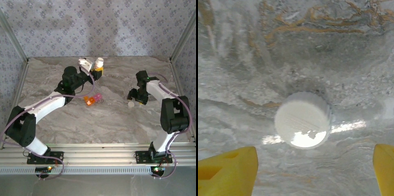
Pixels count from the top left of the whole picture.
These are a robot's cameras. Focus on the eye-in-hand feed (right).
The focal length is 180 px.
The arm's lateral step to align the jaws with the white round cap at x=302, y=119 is 8 mm left.
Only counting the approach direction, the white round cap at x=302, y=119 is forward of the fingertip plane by 34 mm.
